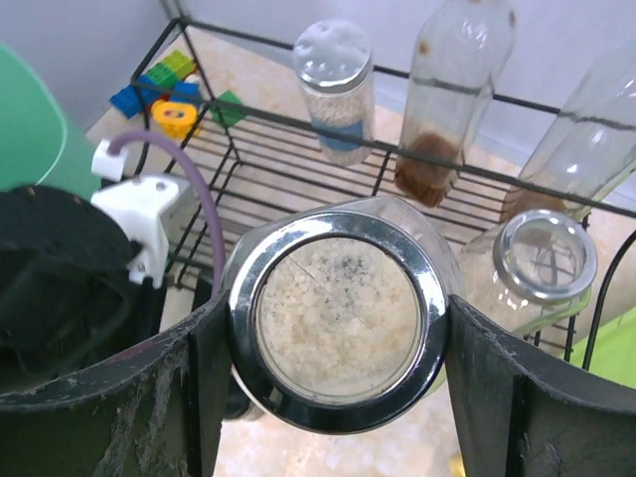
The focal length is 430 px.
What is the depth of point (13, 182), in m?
0.498
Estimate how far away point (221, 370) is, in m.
0.124
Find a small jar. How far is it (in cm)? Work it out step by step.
Pixel: (529, 262)
Opposite edges: (506, 223), (555, 322)
Size in the image = √((555 - 506)² + (322 - 223)²) = 110 px
Real size ≈ 8.1 cm
Distance from the camera = focal length × real size / size in the image = 430 × 8.1 / 110 = 31.7 cm
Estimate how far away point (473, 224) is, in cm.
57.6
